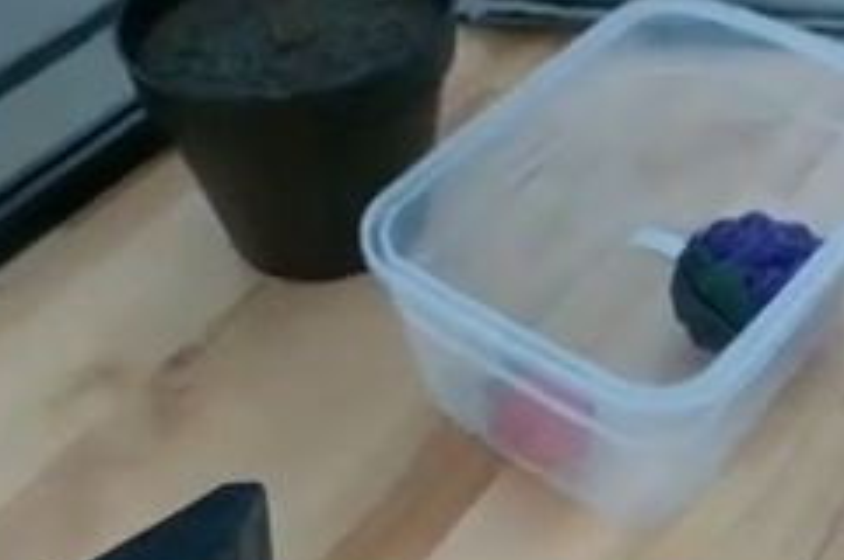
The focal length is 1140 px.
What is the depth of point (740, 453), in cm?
37.4
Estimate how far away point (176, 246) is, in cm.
45.9
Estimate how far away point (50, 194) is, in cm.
46.5
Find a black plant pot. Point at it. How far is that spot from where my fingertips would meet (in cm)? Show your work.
Where the fingertips would meet: at (575, 528), depth ≈ 11.0 cm
Black plant pot: at (292, 155), depth ≈ 37.9 cm
Ahead = object depth - fingertip depth = 37.9 - 11.0 = 26.9 cm
Right of the fingertips ≈ -6.9 cm
Down from the fingertips ≈ -7.7 cm
Straight-line distance = sqrt(ahead^2 + right^2 + down^2) = sqrt(26.9^2 + (-6.9)^2 + (-7.7)^2) = 28.8 cm
